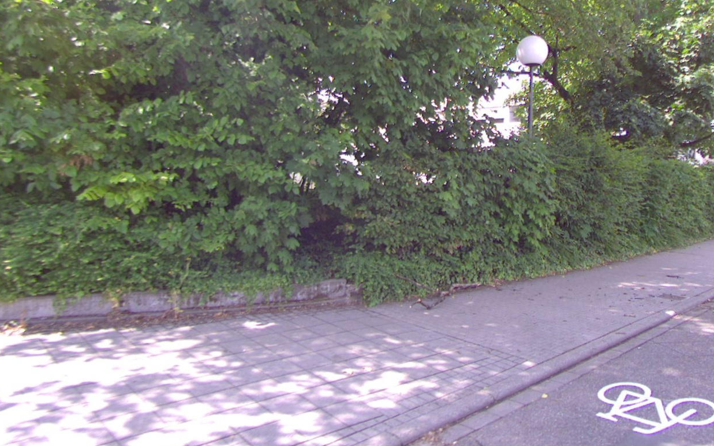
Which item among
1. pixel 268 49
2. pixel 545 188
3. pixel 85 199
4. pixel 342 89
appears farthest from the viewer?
pixel 545 188

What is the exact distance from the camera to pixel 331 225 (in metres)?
8.30

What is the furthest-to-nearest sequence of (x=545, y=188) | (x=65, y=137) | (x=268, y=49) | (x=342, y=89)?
1. (x=545, y=188)
2. (x=342, y=89)
3. (x=268, y=49)
4. (x=65, y=137)

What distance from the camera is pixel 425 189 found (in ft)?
24.3

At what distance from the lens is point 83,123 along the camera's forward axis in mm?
5505

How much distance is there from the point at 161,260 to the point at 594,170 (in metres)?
7.53

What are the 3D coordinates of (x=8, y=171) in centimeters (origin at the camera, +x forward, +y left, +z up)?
(529, 323, 46)

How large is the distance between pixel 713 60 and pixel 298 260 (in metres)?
13.1

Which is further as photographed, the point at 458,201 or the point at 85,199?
the point at 458,201

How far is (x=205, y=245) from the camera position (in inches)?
225

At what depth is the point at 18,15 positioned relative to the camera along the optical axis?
17.3 feet

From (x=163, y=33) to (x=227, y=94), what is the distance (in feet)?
2.74

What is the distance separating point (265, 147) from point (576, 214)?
19.0 ft

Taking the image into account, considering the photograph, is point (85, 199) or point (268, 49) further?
point (268, 49)

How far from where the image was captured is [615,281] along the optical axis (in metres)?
8.50

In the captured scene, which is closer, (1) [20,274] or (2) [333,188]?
(1) [20,274]

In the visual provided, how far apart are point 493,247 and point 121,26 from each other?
5744mm

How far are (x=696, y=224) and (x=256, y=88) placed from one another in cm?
1297

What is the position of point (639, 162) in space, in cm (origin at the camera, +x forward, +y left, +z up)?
(1195, -592, 122)

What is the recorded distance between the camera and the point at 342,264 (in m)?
6.78

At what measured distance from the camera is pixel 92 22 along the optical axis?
546 centimetres

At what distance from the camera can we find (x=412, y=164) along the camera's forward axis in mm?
7014

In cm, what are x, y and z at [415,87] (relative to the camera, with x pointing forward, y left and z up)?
(703, -73, 162)
